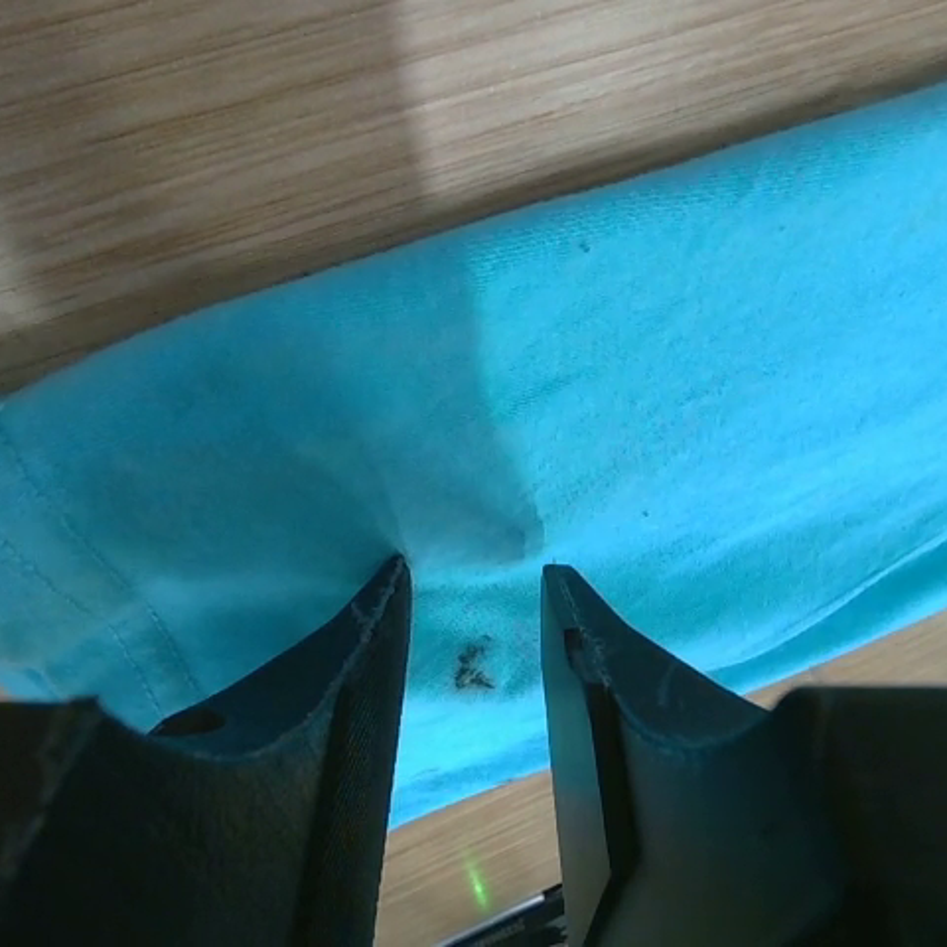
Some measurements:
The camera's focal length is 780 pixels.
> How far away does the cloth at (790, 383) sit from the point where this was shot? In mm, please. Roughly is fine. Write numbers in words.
One hundred forty-eight millimetres
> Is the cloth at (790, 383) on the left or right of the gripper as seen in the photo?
Right
